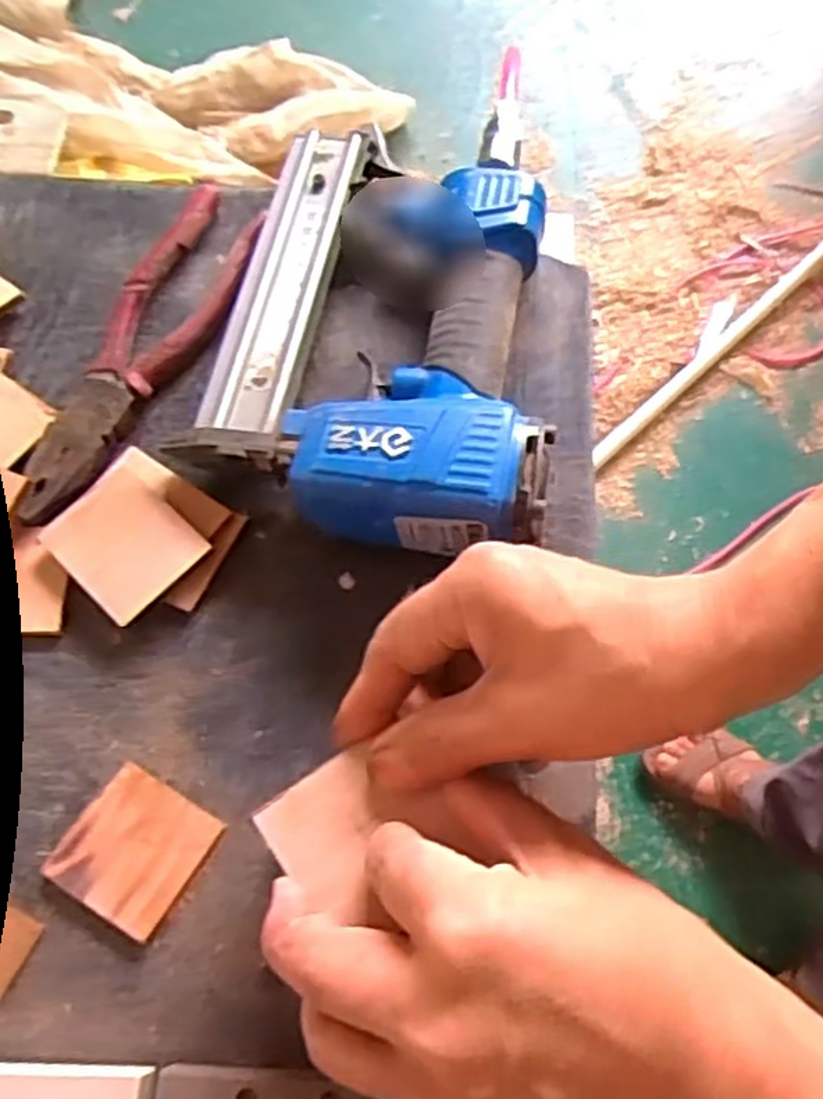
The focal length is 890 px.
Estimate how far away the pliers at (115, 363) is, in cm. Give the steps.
Edge pixels: (219, 190), (27, 527)
Physical size parallel to the image plane ≈ 19.0 cm
Size in the image = √((219 − 27)² + (527 − 190)²) = 388 px
Depth = focal length × physical size / size in the image = 890 × 19.0 / 388 = 43.6 cm
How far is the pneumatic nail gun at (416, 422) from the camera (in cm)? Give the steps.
Edge pixels: (359, 136), (362, 544)
Physical size parallel to the image plane ≈ 19.3 cm
Size in the image = √((362 − 359)² + (544 − 136)²) = 408 px
Depth = focal length × physical size / size in the image = 890 × 19.3 / 408 = 42.1 cm
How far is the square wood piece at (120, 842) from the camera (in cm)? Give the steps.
Edge pixels: (174, 788), (89, 911)
Physical size parallel to the image plane ≈ 6.0 cm
Size in the image = √((174 − 89)² + (911 − 788)²) = 150 px
Depth = focal length × physical size / size in the image = 890 × 6.0 / 150 = 35.6 cm
